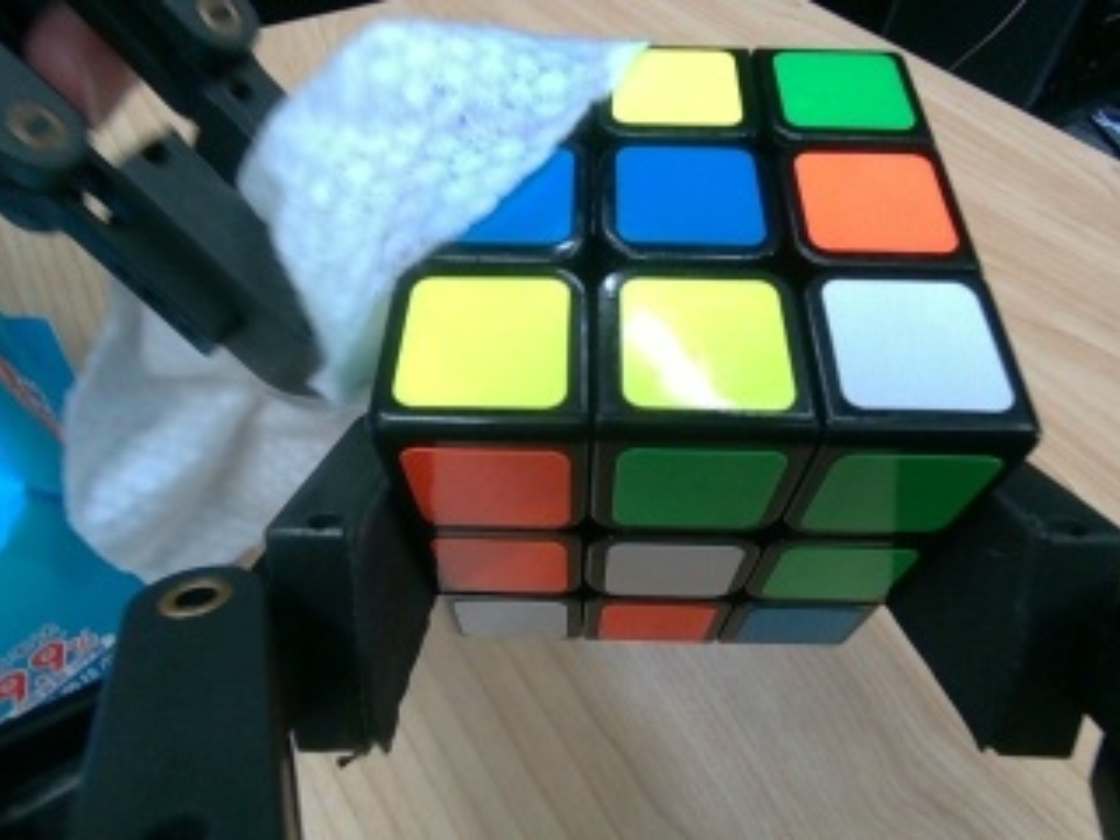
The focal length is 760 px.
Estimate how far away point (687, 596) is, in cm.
8.3
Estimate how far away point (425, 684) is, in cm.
17.9
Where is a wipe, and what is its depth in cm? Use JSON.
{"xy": [439, 110], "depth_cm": 8.3}
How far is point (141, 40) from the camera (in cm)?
10.3
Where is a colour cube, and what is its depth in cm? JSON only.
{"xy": [701, 411], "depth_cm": 5.6}
